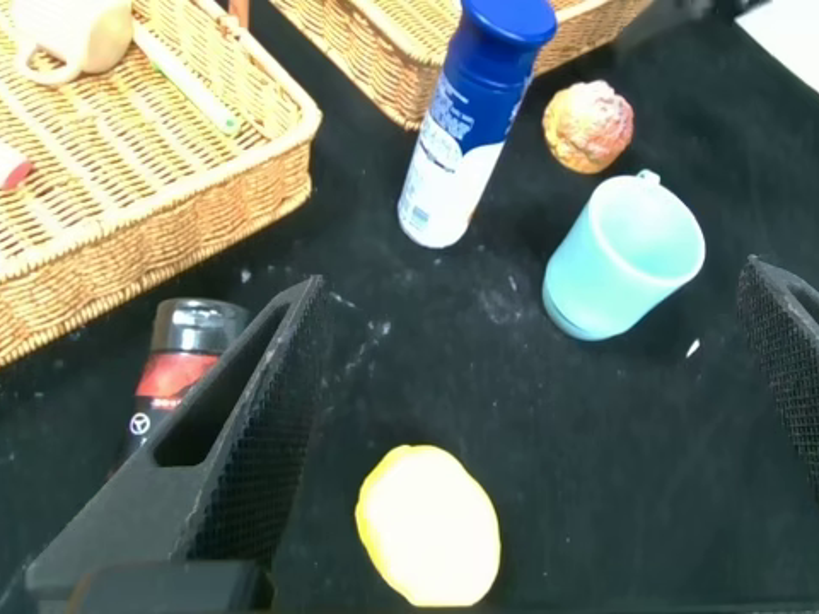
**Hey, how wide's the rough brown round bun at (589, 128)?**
~0.073 metres

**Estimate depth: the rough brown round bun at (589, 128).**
~0.453 metres

